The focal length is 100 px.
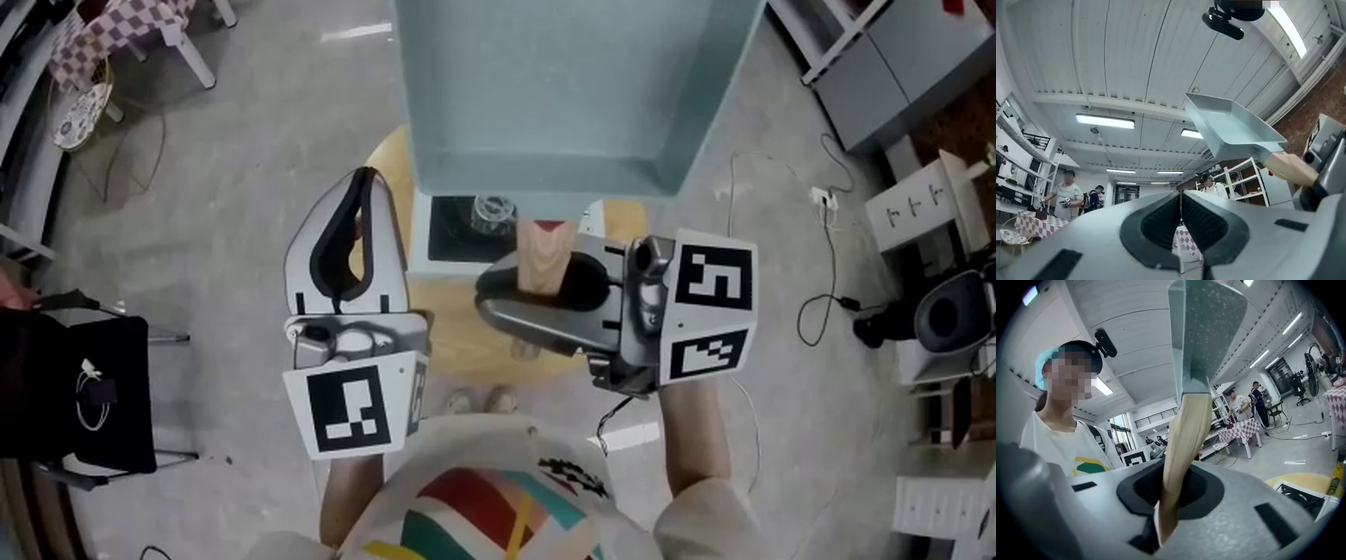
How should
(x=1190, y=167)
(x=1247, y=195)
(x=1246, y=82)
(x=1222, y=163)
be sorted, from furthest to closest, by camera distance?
(x=1190, y=167) → (x=1222, y=163) → (x=1247, y=195) → (x=1246, y=82)

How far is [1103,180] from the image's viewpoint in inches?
196.89

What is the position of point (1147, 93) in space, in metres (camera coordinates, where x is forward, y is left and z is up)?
(1.856, 0.444, 0.863)

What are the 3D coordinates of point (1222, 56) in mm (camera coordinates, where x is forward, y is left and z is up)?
(1276, -787, 1337)

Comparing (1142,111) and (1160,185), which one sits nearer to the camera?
(1142,111)

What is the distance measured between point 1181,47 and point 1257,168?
2999 millimetres

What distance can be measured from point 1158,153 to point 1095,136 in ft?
6.92

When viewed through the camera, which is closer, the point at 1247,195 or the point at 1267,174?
the point at 1267,174

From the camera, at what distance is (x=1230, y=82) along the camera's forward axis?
1.65 m

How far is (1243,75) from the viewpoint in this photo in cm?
150.5

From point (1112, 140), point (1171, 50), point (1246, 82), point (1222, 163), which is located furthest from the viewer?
point (1222, 163)

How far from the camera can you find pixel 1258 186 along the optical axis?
2403 mm

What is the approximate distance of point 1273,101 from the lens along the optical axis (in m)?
1.97

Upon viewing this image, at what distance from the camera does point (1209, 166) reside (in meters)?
4.75

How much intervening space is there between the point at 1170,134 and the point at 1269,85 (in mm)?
2803

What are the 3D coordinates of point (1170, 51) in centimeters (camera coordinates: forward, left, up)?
(126.2, 2.7, 128.4)

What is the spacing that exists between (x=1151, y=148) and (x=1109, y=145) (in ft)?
4.64

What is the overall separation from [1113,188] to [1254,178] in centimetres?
636.0

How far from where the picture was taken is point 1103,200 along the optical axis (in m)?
4.59

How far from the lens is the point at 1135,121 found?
8.061 feet

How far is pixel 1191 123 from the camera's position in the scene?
2656mm

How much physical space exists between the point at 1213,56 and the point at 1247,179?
2.90m
